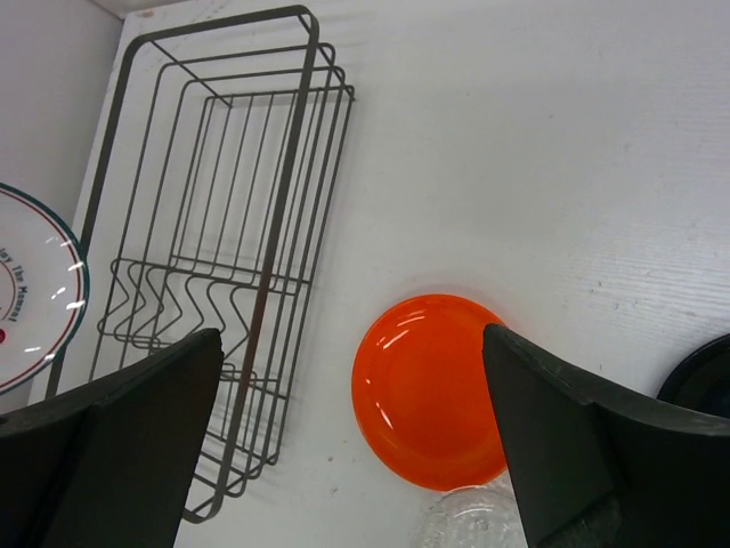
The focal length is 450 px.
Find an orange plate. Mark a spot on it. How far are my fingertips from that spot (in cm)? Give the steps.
Where the fingertips would meet: pixel (351, 335), depth ≈ 14.9 cm
Orange plate: pixel (422, 402), depth ≈ 37.1 cm
Ahead = object depth - fingertip depth = 37.1 - 14.9 = 22.2 cm
Right of the fingertips ≈ 5.1 cm
Down from the fingertips ≈ 8.4 cm
Straight-line distance = sqrt(ahead^2 + right^2 + down^2) = sqrt(22.2^2 + 5.1^2 + 8.4^2) = 24.3 cm
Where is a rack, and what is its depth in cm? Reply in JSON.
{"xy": [221, 151], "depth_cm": 53.4}
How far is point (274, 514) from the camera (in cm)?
43.2
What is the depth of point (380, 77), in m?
0.438
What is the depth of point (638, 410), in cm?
7.6
